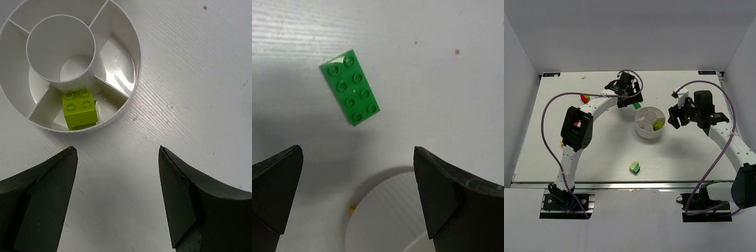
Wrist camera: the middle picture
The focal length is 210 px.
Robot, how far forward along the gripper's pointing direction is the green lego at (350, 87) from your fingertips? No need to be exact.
about 0.06 m

